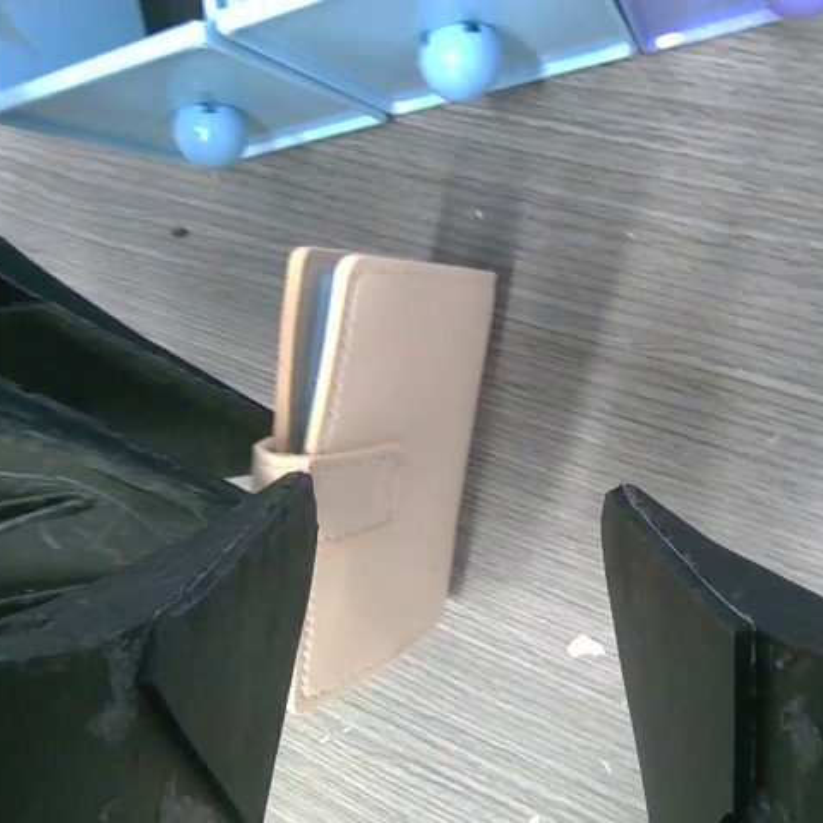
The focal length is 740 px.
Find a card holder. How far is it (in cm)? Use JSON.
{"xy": [384, 318], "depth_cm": 16.5}
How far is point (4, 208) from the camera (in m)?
0.286
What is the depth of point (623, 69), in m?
0.197
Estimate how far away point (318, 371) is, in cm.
15.7
